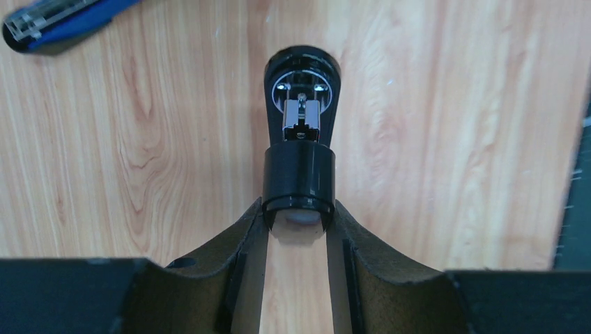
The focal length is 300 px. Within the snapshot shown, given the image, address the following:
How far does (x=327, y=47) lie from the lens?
0.765 feet

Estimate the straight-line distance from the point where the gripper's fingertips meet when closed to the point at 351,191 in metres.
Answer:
0.12

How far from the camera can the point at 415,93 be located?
0.24 metres

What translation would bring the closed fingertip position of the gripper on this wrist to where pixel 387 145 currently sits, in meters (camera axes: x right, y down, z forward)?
(0.073, -0.038, 0.101)

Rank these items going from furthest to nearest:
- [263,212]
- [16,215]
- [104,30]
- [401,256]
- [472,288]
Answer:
1. [16,215]
2. [104,30]
3. [263,212]
4. [401,256]
5. [472,288]

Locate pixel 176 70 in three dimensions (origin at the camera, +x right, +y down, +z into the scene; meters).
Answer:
(-0.098, -0.079, 0.237)

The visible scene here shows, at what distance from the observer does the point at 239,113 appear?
244 millimetres

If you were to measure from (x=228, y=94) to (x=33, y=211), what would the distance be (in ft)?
0.67

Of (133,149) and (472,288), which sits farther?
(133,149)

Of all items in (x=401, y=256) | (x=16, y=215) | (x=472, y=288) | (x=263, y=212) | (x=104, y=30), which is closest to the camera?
(x=472, y=288)

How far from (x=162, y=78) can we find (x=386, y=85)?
0.18 metres

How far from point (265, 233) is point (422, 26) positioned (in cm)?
21.4

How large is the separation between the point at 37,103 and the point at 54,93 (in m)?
0.02

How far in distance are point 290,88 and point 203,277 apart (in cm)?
10.7

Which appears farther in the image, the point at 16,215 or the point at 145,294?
the point at 16,215

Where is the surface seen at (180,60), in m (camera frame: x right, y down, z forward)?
(-0.095, -0.086, 0.235)

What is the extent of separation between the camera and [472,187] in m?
0.26

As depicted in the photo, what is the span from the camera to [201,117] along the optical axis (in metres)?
0.24

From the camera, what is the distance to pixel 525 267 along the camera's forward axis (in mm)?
276

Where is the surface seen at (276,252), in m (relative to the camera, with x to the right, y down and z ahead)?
(-0.022, 0.075, 0.272)

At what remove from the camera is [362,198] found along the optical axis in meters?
0.26

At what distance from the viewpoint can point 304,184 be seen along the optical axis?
11.2 cm

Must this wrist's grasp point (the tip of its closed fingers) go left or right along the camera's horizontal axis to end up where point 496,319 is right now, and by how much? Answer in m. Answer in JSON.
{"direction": "right", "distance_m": 0.022}

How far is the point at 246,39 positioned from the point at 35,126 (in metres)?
0.19

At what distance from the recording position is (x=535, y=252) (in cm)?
27.2

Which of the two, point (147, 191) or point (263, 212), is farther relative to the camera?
point (147, 191)

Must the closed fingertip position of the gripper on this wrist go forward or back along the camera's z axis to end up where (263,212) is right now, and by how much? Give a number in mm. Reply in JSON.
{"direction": "back", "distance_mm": 30}
